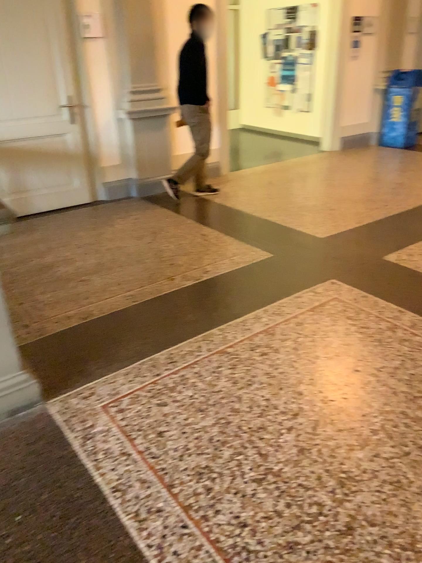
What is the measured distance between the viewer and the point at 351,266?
132 inches

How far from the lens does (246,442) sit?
6.22ft

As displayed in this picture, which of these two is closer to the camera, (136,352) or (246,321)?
(136,352)

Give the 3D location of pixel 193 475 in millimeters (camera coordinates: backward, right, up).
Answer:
(-1754, -62, -749)

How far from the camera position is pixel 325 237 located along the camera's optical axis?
3885 millimetres

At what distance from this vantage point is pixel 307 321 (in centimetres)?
271

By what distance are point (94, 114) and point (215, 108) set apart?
1269mm

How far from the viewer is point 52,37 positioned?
14.0 ft

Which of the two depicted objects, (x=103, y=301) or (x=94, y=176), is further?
(x=94, y=176)

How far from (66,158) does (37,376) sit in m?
2.98

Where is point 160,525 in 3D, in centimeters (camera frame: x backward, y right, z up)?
(-157, -17, -84)

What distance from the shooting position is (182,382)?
7.39 feet

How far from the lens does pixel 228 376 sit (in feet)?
7.50

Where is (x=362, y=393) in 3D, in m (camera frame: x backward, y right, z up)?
(-2.13, 0.70, -0.54)

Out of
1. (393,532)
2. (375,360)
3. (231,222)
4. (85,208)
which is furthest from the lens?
(85,208)

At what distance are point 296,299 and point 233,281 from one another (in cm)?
48

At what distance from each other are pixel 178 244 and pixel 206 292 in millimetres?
916

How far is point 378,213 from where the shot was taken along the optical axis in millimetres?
4383

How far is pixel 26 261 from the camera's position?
145 inches

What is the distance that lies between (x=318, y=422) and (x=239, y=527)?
60 cm

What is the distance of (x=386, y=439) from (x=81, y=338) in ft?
5.40

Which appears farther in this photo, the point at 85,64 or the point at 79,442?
the point at 85,64

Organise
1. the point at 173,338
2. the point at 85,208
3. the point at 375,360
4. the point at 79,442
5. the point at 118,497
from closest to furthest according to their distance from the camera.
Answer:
the point at 118,497 → the point at 79,442 → the point at 375,360 → the point at 173,338 → the point at 85,208
